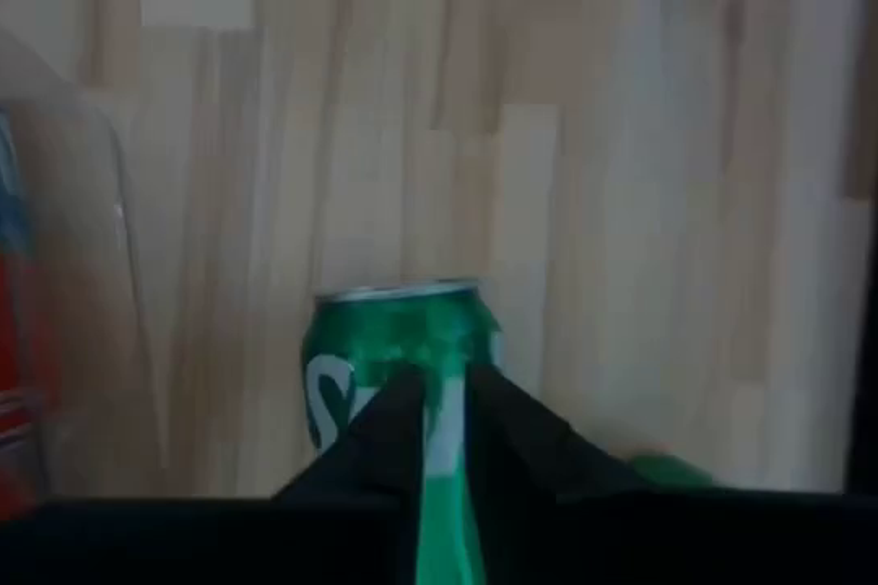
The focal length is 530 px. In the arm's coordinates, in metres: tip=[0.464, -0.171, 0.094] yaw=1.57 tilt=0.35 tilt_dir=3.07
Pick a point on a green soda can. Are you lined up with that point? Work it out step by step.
Green soda can: pixel (423, 325)
Spot straight below the gripper: (401, 339)
Gap right in the image ≈ 0.001 m
Gap up in the image ≈ 0.009 m
Image right, in the arm's axes = (cos(yaw), sin(yaw)) = (cos(1.57), sin(1.57)) = (0.001, 1.000)
Image up, in the arm's axes = (-sin(yaw), cos(yaw)) = (-1.000, 0.001)
Move = gap right * image right + gap up * image up = 0.001 * (0.001, 1.000) + 0.009 * (-1.000, 0.001) = (-0.009, 0.001) m
Target = tip + move = (0.464, -0.171) + (-0.009, 0.001) = (0.455, -0.170) m
Distance to move = sqrt((-0.009)^2 + 0.001^2) = 0.009 m
Lined up (within 0.02 m)? 0.009 < 0.02, so yes
